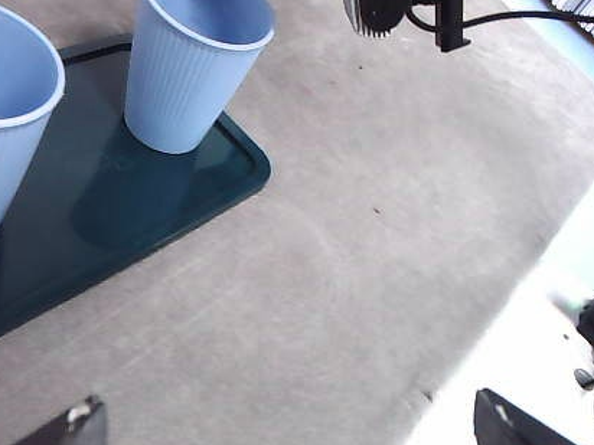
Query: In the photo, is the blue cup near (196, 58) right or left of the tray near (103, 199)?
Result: right
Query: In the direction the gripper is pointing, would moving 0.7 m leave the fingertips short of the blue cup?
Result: nope
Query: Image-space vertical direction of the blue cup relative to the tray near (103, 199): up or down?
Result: up
